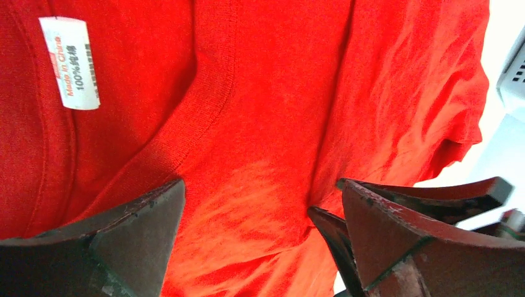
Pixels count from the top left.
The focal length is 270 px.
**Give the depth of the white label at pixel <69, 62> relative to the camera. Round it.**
10 cm.

